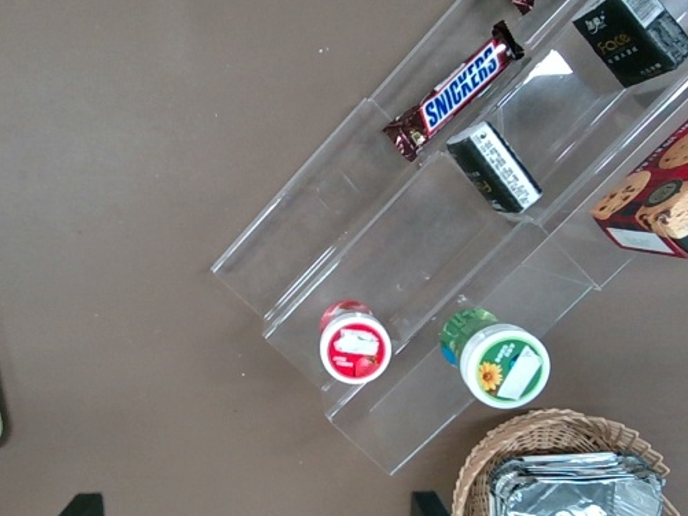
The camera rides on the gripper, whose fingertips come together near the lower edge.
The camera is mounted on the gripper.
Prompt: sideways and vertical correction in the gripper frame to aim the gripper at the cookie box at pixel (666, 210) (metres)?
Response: 0.240 metres right, 0.095 metres up

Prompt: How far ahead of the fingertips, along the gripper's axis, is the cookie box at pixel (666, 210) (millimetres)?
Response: 184 millimetres

